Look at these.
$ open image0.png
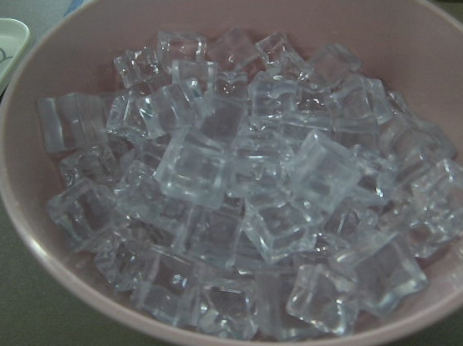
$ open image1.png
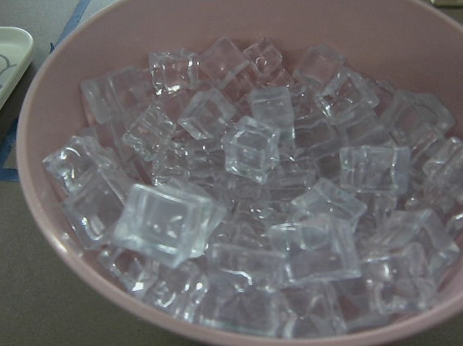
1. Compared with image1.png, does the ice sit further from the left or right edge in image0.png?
right
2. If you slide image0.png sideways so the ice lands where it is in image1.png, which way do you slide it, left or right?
right
